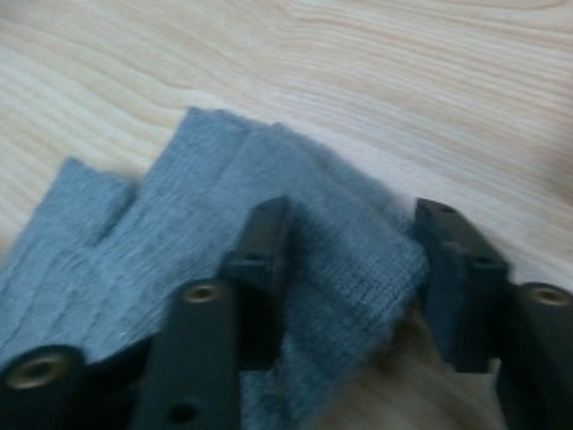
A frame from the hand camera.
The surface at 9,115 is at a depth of 18 centimeters.
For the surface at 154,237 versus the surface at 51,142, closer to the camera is the surface at 154,237.
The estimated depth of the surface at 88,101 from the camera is 17 centimeters.
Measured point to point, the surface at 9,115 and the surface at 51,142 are 3 centimeters apart.
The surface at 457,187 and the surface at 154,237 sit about 9 centimeters from each other.
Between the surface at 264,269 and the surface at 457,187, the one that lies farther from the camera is the surface at 457,187.
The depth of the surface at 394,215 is 10 centimeters.
